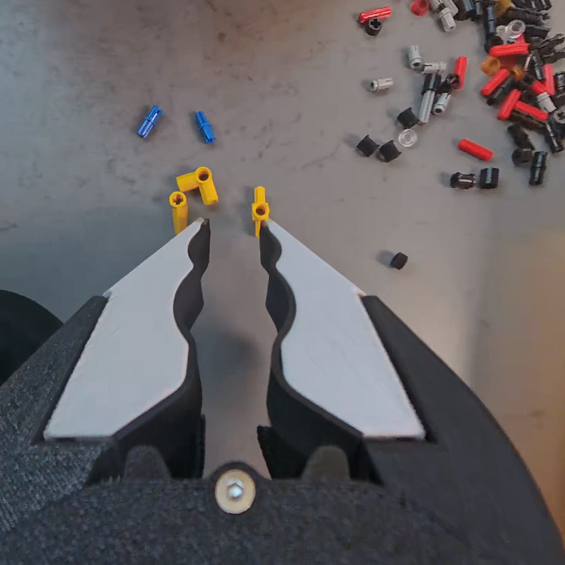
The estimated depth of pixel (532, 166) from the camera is 186 millimeters.
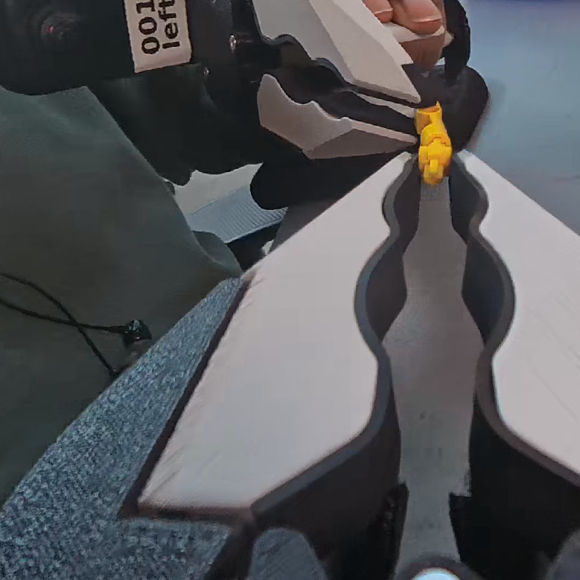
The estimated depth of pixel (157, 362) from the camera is 88 millimeters.
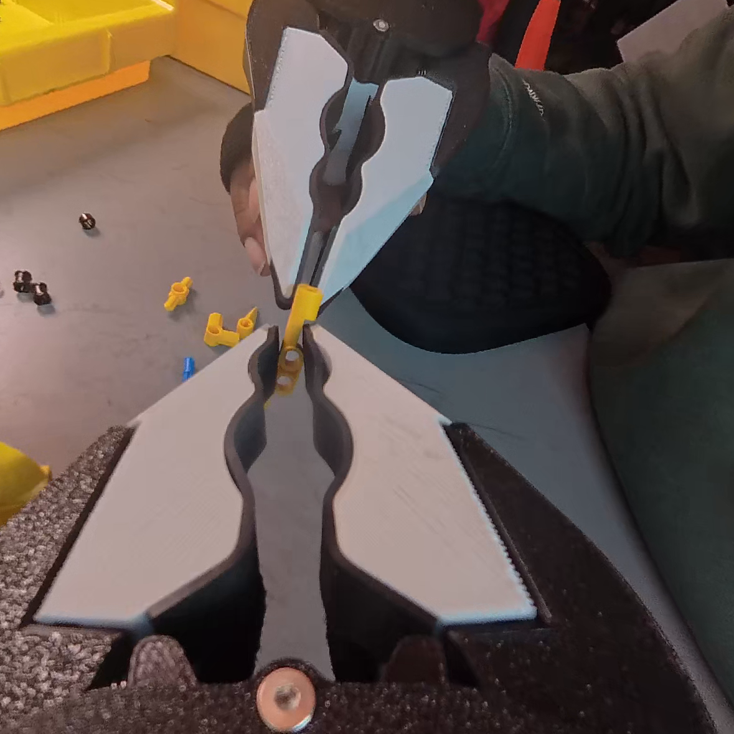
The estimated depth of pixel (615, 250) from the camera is 393 millimeters.
